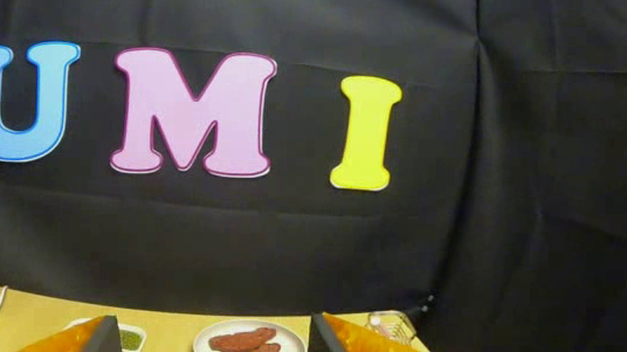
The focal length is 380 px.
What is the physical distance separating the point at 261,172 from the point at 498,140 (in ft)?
2.123

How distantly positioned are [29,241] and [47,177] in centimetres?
18.4

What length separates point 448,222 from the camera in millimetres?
1018

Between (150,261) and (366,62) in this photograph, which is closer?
(150,261)

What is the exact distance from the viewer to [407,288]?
100.7 centimetres

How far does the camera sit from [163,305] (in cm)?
80.0

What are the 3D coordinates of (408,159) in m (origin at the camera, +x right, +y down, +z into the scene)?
(0.242, -0.045, 0.946)

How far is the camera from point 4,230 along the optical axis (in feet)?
2.147

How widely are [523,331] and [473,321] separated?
0.171 metres

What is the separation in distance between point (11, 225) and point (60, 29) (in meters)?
0.528

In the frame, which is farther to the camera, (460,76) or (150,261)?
(460,76)

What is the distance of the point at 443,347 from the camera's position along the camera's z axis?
3.218 ft

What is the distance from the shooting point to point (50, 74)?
0.650 metres

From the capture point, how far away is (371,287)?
96.5 cm

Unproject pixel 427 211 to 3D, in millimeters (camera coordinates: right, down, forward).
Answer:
(306, 105, 986)

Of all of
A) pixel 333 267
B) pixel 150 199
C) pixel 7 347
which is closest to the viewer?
pixel 7 347

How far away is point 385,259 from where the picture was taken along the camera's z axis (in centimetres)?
96.4

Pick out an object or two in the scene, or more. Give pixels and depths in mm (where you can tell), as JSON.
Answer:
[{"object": "white plate", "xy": [250, 351], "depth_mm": 605}, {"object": "clear glass cup", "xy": [391, 326]}]
